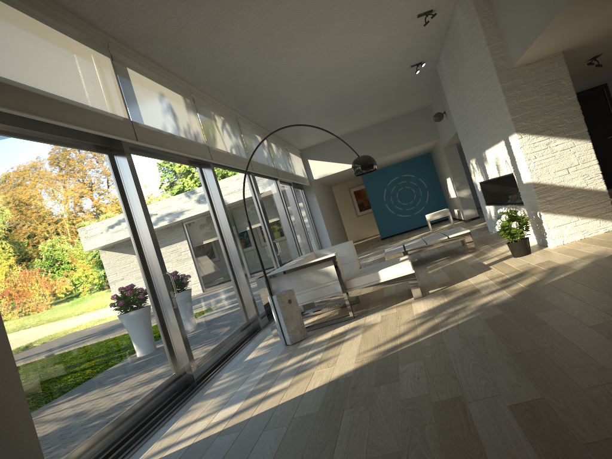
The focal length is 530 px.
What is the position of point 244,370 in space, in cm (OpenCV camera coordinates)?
(-51, 123, 441)

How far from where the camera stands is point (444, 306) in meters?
4.45

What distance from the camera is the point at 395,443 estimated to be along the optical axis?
2175 mm

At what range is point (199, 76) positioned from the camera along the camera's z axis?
6.19 meters

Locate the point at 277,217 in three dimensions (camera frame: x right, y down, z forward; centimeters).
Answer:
(-49, -8, 914)

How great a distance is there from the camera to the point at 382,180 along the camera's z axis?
55.5 feet

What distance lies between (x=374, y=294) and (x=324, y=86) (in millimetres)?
3702

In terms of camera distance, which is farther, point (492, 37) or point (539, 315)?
point (492, 37)

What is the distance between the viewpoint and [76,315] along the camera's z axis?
11.1ft

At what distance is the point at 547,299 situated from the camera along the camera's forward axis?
3.64m

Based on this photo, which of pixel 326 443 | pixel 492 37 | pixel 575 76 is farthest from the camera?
pixel 575 76

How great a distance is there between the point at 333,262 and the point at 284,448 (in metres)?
2.79

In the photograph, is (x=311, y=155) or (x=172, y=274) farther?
(x=311, y=155)

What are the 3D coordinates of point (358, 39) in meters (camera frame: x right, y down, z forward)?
(0.65, -2.29, 6.61)

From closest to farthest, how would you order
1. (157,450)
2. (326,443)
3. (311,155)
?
(326,443) < (157,450) < (311,155)

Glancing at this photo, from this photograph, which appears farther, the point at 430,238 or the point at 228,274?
the point at 430,238

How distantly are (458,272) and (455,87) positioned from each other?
350 centimetres

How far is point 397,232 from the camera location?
16902 mm

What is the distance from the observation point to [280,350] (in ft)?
15.6

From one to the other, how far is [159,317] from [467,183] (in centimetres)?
1038

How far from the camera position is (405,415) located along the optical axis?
2.43 metres

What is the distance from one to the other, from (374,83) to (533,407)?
7746 millimetres

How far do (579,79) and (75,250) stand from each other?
795cm
